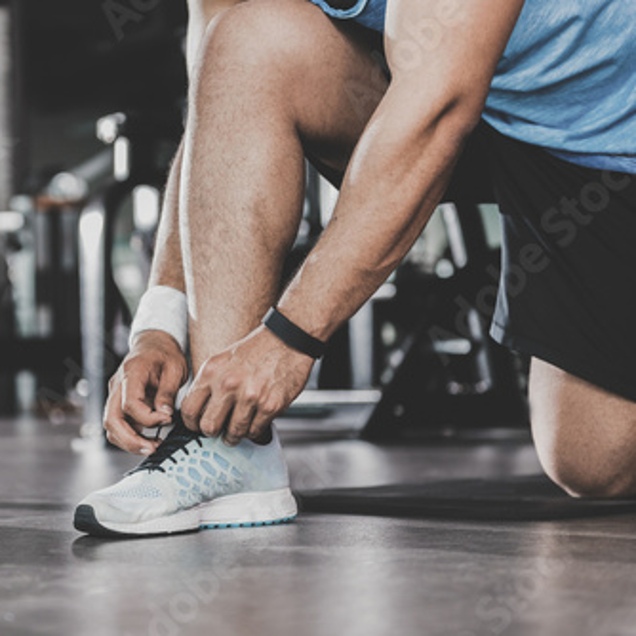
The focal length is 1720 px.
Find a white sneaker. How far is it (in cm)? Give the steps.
Position in the image: (193, 490)
Opposite edges: (75, 511), (288, 473)
Span in the image = sqrt((288 - 75)**2 + (511 - 473)**2) = 216 px
Physical span ~ 27.8 cm
Depth = focal length * physical span / span in the image = 1720 * 27.8 / 216 = 221.4 cm
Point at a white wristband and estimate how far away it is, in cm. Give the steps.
Position in the image: (162, 315)
Opposite edges: (134, 318), (185, 315)
Span in the image = sqrt((185 - 134)**2 + (318 - 315)**2) = 51 px
Physical span ~ 7.0 cm
Depth = focal length * physical span / span in the image = 1720 * 7.0 / 51 = 236.1 cm
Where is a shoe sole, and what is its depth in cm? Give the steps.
Position in the image: (200, 516)
Opposite edges: (77, 528), (296, 507)
Span in the image = sqrt((296 - 77)**2 + (528 - 507)**2) = 220 px
Physical span ~ 28.7 cm
Depth = focal length * physical span / span in the image = 1720 * 28.7 / 220 = 224.4 cm
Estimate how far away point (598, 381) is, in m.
2.570
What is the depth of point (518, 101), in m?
2.451
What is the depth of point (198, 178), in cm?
230.3
